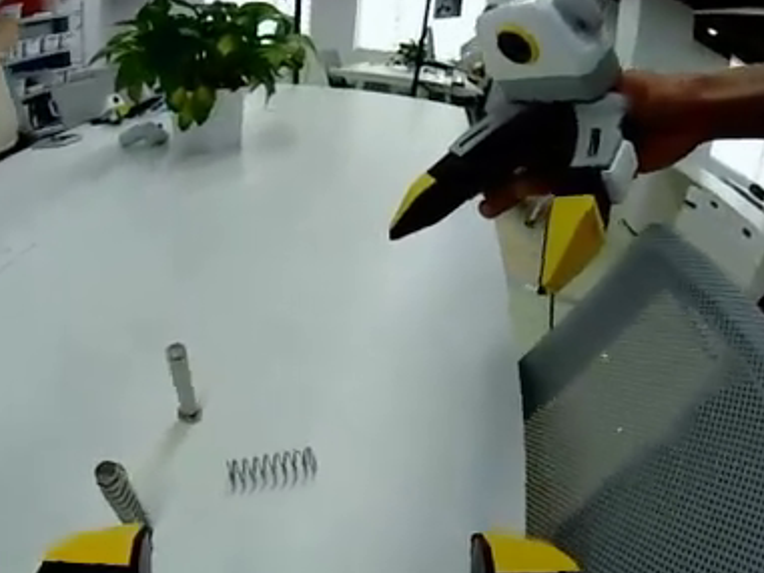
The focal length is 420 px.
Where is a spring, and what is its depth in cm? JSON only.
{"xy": [275, 471], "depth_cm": 24.3}
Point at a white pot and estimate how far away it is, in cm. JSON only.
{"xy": [217, 137], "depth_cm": 72.5}
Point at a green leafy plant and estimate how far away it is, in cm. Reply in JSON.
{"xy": [181, 51], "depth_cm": 56.5}
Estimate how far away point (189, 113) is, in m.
0.640
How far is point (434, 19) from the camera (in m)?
2.158
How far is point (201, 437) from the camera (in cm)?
25.8
